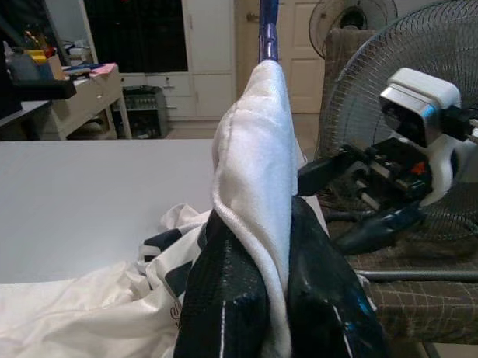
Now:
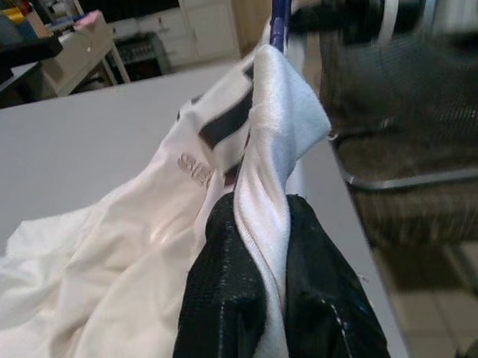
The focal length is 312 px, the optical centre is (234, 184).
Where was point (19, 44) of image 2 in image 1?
[35, 82]
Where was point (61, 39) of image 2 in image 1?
[75, 83]
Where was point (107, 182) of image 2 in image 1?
[108, 240]
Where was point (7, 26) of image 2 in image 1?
[28, 64]
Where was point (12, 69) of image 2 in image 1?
[23, 103]
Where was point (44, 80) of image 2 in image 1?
[50, 117]
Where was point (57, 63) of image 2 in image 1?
[66, 104]
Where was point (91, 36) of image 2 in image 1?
[103, 85]
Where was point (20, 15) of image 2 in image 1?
[43, 57]
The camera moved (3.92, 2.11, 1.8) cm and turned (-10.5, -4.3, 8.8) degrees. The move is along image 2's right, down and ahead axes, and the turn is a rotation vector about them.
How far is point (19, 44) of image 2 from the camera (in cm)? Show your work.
In image 1: (35, 82)
Lens distortion: small
Without the rotation = (35, 82) rotated by (10.5, 4.3, -8.8) degrees = (36, 53)
Shift in x = 36 - 19 = 17 px
Pixels from centre = 36 - 234 = -198 px
Depth = (focal length * move right - pixels from centre * move ahead) / shift = (312 * 3.92 - (-198) * 1.8) / 17 = (1223.04 - (-356.4)) / 17 = 1579.44 / 17 = 92.9 cm
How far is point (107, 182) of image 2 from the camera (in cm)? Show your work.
In image 1: (108, 240)
Lens distortion: small
Without the rotation = (108, 240) rotated by (10.5, 4.3, -8.8) degrees = (142, 198)
Shift in x = 142 - 107 = 35 px
Pixels from centre = 142 - 234 = -92 px
Depth = (focal length * move right - pixels from centre * move ahead) / shift = (312 * 3.92 - (-92) * 1.8) / 35 = (1223.04 - (-165.6)) / 35 = 1388.64 / 35 = 39.7 cm
